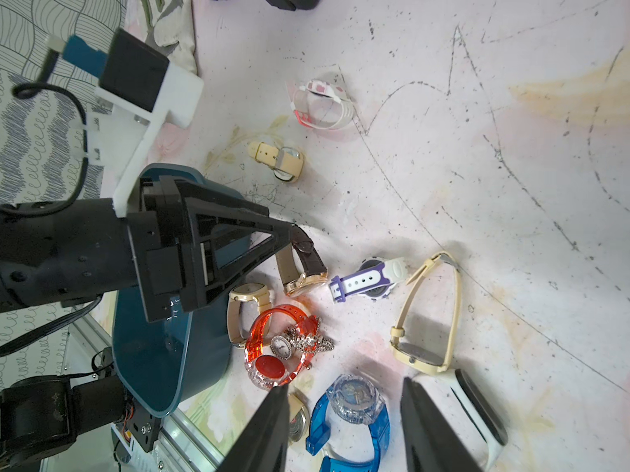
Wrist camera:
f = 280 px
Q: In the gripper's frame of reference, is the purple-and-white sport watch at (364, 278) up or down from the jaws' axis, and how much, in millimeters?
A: 25 mm down
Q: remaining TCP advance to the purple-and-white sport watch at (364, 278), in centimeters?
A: 10.8 cm
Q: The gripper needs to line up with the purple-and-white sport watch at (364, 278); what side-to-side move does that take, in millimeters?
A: 15 mm right
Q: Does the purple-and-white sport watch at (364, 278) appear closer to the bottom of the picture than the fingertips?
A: no
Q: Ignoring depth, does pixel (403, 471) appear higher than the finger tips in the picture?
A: no
